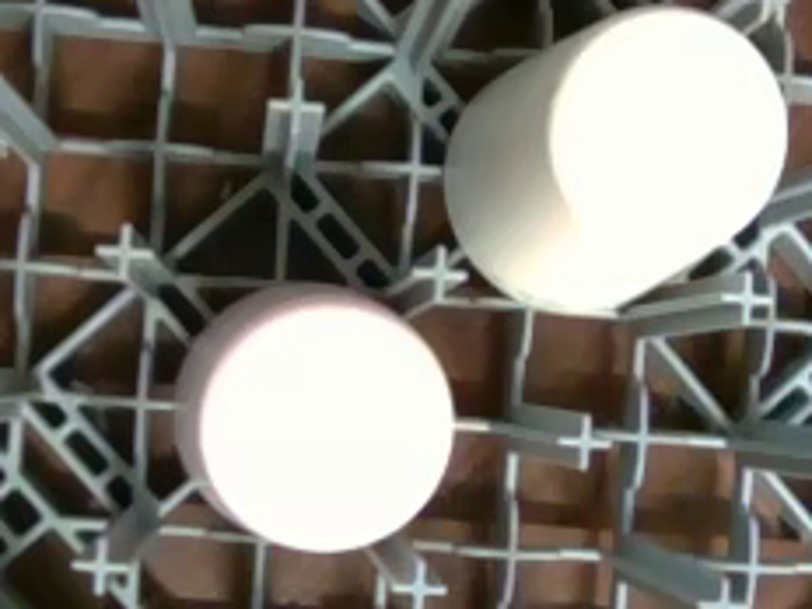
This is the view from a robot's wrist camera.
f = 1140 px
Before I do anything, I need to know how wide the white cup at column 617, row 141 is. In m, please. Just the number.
0.061
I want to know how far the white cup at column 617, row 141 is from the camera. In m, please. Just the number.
0.258
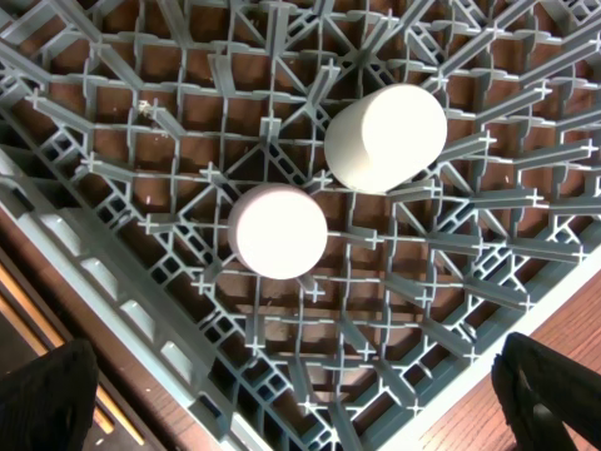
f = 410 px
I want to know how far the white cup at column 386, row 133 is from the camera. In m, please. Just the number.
0.258
